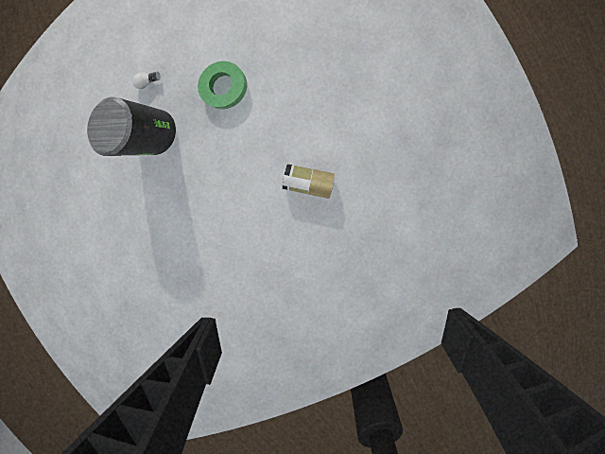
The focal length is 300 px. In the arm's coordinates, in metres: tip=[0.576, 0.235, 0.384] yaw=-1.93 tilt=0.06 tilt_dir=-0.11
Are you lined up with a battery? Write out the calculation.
Battery: at (308, 181)
Spot straight below the gripper: (318, 208)
Error right in the image ~ -0.011 m
Error up in the image ~ 0.040 m
Image right, in the arm's axes = (cos(yaw), sin(yaw)) = (cos(-1.93), sin(-1.93)) = (-0.352, -0.936)
Image up, in the arm's axes = (-sin(yaw), cos(yaw)) = (0.936, -0.352)
Move = error right * image right + error up * image up = -0.011 * (-0.352, -0.936) + 0.040 * (0.936, -0.352) = (0.041, -0.004) m
New position = tip + move = (0.576, 0.235) + (0.041, -0.004) = (0.617, 0.231) m
Length of the move = sqrt(0.041**2 + (-0.004)**2) = 0.041 m
Lined up (within 0.02 m)? 0.041 >= 0.02, so no
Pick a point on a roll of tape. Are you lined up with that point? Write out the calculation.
Roll of tape: at (214, 76)
Spot straight below the gripper: (318, 208)
Error right in the image ~ -0.130 m
Error up in the image ~ 0.185 m
Image right, in the arm's axes = (cos(yaw), sin(yaw)) = (cos(-1.93), sin(-1.93)) = (-0.352, -0.936)
Image up, in the arm's axes = (-sin(yaw), cos(yaw)) = (0.936, -0.352)
Move = error right * image right + error up * image up = -0.130 * (-0.352, -0.936) + 0.185 * (0.936, -0.352) = (0.219, 0.057) m
New position = tip + move = (0.576, 0.235) + (0.219, 0.057) = (0.795, 0.292) m
Length of the move = sqrt(0.219**2 + 0.057**2) = 0.226 m
Lined up (within 0.02 m)? 0.226 >= 0.02, so no
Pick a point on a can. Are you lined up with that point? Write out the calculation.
Can: at (129, 129)
Spot straight below the gripper: (318, 208)
Error right in the image ~ -0.194 m
Error up in the image ~ 0.112 m
Image right, in the arm's axes = (cos(yaw), sin(yaw)) = (cos(-1.93), sin(-1.93)) = (-0.352, -0.936)
Image up, in the arm's axes = (-sin(yaw), cos(yaw)) = (0.936, -0.352)
Move = error right * image right + error up * image up = -0.194 * (-0.352, -0.936) + 0.112 * (0.936, -0.352) = (0.173, 0.142) m
New position = tip + move = (0.576, 0.235) + (0.173, 0.142) = (0.749, 0.377) m
Length of the move = sqrt(0.173**2 + 0.142**2) = 0.224 m
Lined up (within 0.02 m)? 0.224 >= 0.02, so no
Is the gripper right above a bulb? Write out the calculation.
Bulb: at (145, 78)
Spot straight below the gripper: (318, 208)
Error right in the image ~ -0.233 m
Error up in the image ~ 0.198 m
Image right, in the arm's axes = (cos(yaw), sin(yaw)) = (cos(-1.93), sin(-1.93)) = (-0.352, -0.936)
Image up, in the arm's axes = (-sin(yaw), cos(yaw)) = (0.936, -0.352)
Move = error right * image right + error up * image up = -0.233 * (-0.352, -0.936) + 0.198 * (0.936, -0.352) = (0.267, 0.148) m
New position = tip + move = (0.576, 0.235) + (0.267, 0.148) = (0.843, 0.383) m
Length of the move = sqrt(0.267**2 + 0.148**2) = 0.305 m
Lined up (within 0.02 m)? 0.305 >= 0.02, so no
